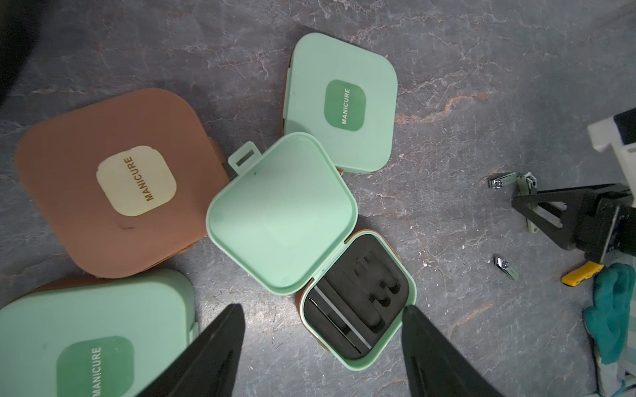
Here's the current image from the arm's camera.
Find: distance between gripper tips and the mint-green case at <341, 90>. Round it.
7 inches
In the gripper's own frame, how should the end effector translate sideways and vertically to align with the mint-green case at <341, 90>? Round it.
right: 1 inch; up: 3 inches
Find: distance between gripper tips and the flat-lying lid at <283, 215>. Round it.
4 inches
